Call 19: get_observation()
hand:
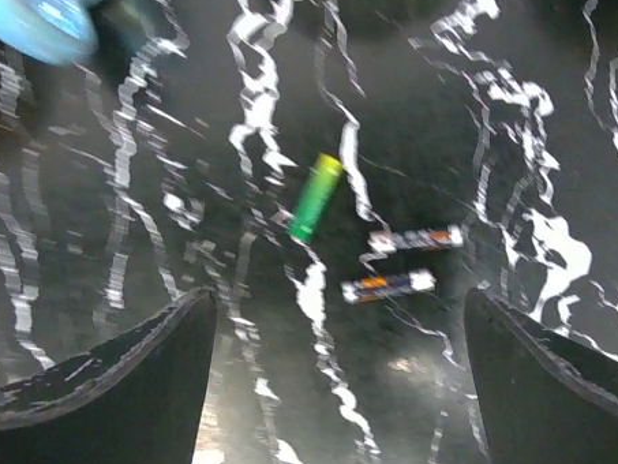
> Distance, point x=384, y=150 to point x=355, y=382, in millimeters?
117
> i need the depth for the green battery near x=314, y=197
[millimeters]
263
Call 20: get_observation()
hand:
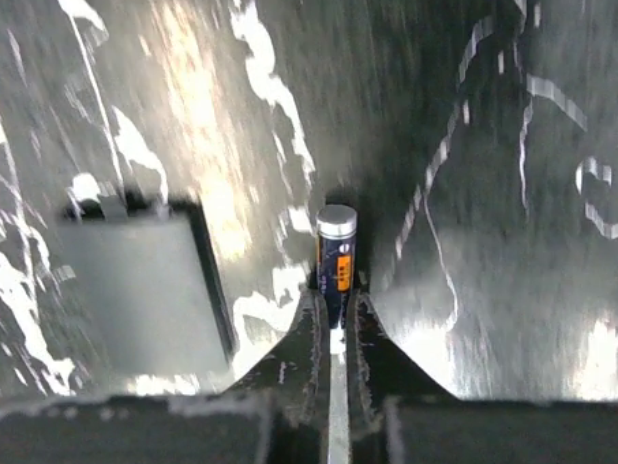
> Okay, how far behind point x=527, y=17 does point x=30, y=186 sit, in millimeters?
39
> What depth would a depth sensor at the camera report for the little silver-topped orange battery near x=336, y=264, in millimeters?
135
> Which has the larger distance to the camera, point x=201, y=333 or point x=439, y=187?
point x=201, y=333
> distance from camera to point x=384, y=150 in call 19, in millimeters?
268
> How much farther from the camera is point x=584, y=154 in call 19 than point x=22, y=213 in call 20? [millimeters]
108
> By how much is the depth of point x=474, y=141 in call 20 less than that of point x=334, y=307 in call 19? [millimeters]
145
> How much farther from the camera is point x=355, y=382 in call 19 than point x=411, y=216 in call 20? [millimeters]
130
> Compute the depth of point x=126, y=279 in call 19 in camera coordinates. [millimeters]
278
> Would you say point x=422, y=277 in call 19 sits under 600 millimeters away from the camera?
yes
